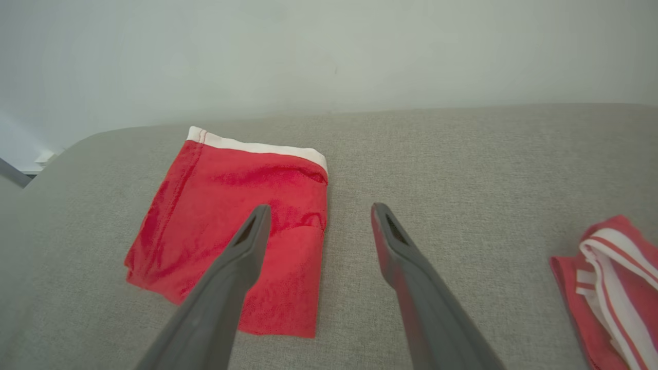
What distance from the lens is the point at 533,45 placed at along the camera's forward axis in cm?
37.9

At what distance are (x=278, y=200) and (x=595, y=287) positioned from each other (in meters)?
0.23

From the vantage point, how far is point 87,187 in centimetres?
37.0

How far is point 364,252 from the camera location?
0.22 metres

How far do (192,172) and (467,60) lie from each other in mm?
458

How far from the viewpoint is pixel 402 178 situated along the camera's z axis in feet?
0.86

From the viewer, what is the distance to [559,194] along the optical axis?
0.727ft

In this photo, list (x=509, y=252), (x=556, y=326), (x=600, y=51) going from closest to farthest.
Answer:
1. (x=556, y=326)
2. (x=509, y=252)
3. (x=600, y=51)

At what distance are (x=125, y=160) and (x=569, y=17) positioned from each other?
71.2cm

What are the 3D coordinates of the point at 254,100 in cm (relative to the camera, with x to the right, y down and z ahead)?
(-16.8, -23.3, 56.2)

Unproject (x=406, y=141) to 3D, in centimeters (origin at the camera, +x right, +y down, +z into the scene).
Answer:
(9.3, -7.7, 30.3)

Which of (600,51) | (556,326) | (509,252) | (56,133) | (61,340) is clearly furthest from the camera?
(56,133)

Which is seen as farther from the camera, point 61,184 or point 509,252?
point 61,184

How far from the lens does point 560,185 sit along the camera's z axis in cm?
22.8

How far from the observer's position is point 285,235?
0.687 feet

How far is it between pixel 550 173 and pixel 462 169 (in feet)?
0.26

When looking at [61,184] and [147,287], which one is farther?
[61,184]

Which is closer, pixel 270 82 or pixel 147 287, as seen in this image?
pixel 147 287

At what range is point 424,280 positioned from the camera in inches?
2.84

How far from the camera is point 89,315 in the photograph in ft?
0.77

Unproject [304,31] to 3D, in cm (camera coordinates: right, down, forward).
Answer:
(-4.3, -30.2, 43.2)

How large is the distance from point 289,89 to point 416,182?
1.269ft

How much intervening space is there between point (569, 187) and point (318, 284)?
0.809ft
